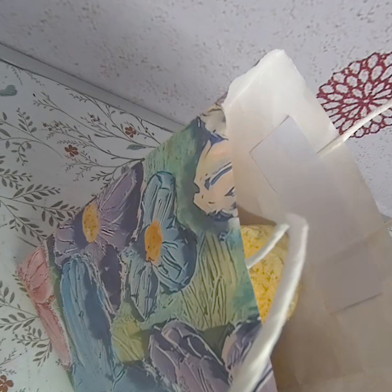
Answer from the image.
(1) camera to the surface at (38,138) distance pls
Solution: 42.1 cm
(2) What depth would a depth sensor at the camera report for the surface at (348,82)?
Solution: 55.2 cm
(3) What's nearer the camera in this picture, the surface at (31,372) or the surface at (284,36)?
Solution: The surface at (31,372)
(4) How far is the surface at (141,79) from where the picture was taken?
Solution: 52.5 cm
